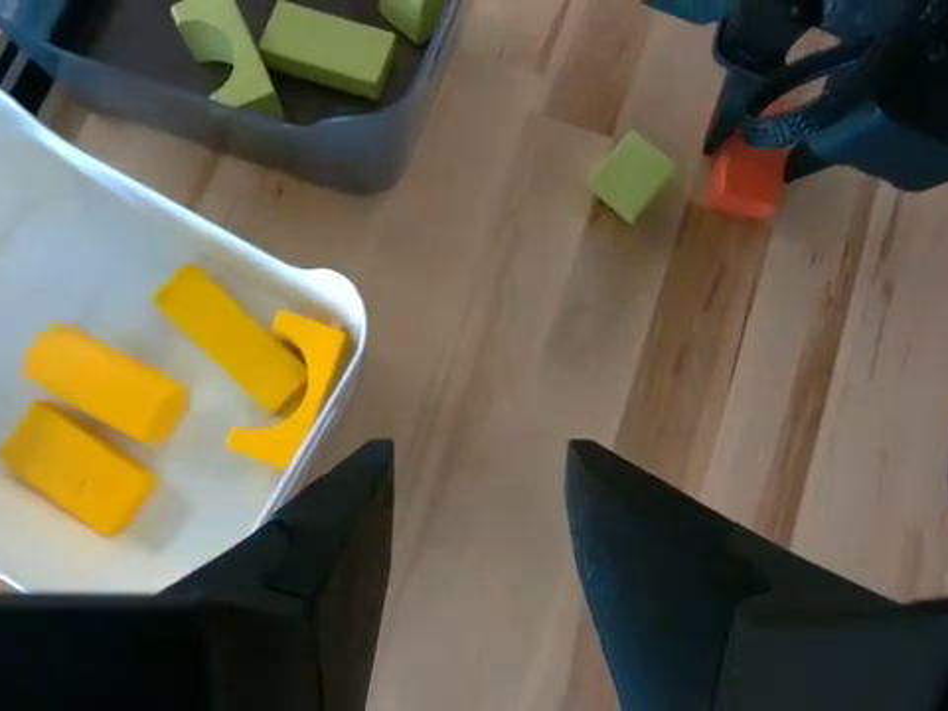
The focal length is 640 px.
[request] Is the gap between the fingertips and the small green block located at [634, 170] smaller than 38 cm? Write 1 for yes and 0 for no.
[reply] 1
[request] For the fingertips, which is closer: the grey bin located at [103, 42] or the light green block located at [210, 40]?
[reply] Given the grey bin and the light green block located at [210, 40], the closer one to the gripper is the light green block.
